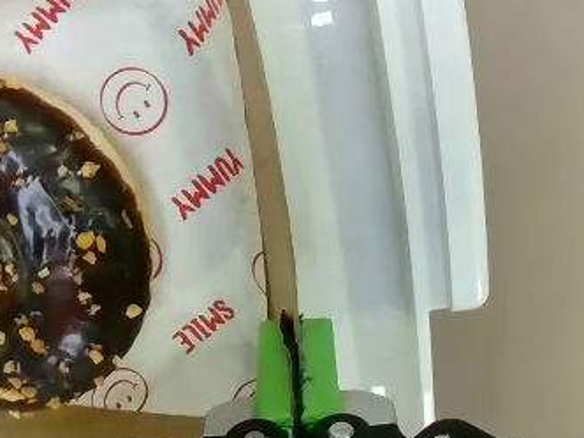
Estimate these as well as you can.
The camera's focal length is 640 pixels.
Guess how far the spot at pixel (366, 233) is from the lens. Measure in meters.
0.172 m
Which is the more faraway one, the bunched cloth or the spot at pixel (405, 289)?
not in view
